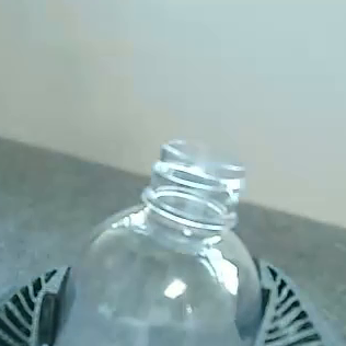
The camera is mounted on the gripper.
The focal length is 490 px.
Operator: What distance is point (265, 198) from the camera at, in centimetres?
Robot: around 49.1 cm
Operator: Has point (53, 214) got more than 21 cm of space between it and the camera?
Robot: yes
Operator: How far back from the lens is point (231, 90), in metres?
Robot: around 0.473 m
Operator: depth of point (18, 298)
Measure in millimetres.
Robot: around 102 mm
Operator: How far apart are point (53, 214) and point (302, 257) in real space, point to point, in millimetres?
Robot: around 221 mm
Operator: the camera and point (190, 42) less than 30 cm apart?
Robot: no
